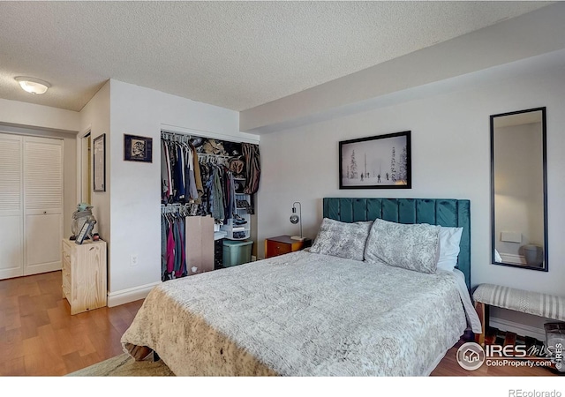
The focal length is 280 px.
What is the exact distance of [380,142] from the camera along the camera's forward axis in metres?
3.05

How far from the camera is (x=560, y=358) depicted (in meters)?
1.80

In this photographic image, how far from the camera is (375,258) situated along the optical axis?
2510 millimetres

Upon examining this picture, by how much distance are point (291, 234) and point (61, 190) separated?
362 cm

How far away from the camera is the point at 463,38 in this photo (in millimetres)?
2146

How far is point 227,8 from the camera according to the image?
1.83 m

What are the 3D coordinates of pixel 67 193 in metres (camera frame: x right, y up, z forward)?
(-3.37, 0.08, 4.32)

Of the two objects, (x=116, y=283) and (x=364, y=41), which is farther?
(x=116, y=283)

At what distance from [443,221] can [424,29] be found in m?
1.62

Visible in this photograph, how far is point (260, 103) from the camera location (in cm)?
379

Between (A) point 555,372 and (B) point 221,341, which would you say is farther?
(A) point 555,372

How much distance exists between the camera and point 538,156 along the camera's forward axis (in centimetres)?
214

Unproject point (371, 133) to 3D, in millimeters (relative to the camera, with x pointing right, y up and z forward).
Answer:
(1010, 739, 3141)

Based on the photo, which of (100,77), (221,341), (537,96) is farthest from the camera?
(100,77)

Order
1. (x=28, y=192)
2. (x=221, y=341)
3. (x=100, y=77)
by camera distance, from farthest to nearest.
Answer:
1. (x=28, y=192)
2. (x=100, y=77)
3. (x=221, y=341)

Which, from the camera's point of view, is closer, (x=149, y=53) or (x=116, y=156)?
(x=149, y=53)

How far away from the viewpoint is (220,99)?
3.62 meters

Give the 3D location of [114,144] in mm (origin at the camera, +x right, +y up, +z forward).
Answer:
(-1806, 583, 2963)

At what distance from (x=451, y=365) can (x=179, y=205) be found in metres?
3.51

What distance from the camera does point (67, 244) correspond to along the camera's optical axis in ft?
9.84

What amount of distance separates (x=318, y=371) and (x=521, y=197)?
2.25 m

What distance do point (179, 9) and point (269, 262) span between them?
6.73 feet

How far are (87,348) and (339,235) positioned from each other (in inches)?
92.4
